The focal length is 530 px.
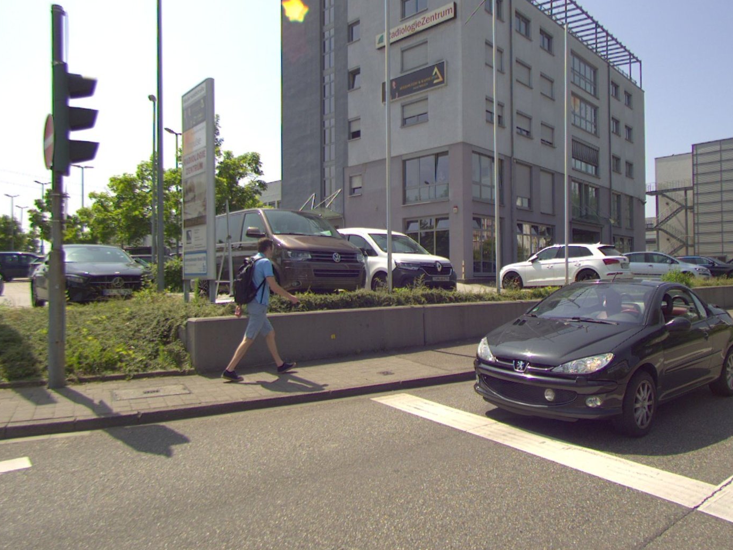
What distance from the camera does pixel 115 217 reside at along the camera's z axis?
89.3ft

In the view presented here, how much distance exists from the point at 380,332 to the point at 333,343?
982 mm

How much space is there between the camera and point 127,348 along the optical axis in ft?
22.8

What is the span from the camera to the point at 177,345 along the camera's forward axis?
7101mm

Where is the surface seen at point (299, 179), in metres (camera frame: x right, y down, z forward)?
(-4.44, -6.15, 35.41)

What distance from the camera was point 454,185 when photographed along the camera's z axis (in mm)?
26391

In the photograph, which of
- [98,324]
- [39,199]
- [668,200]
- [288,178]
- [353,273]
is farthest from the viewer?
[668,200]

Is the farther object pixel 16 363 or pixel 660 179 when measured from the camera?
pixel 660 179

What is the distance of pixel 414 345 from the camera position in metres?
9.20

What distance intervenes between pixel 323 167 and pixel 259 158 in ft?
41.2

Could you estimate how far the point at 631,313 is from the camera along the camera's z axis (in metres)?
6.83

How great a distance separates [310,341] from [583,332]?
4.17 m

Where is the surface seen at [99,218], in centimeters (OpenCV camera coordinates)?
(-1303, -268, 2635)

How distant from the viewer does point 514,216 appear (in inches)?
1155

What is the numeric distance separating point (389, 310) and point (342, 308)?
803 mm

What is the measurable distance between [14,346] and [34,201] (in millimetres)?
42618

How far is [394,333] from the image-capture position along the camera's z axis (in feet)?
29.3

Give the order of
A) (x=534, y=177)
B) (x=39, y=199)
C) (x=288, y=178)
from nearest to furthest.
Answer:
(x=534, y=177)
(x=288, y=178)
(x=39, y=199)

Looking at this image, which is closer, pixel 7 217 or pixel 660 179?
pixel 7 217

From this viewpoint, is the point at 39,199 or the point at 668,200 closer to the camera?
the point at 39,199

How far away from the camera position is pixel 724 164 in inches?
2241

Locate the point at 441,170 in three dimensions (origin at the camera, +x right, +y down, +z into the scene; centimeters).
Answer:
(474, -623, 3257)

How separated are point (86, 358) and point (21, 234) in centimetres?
5503
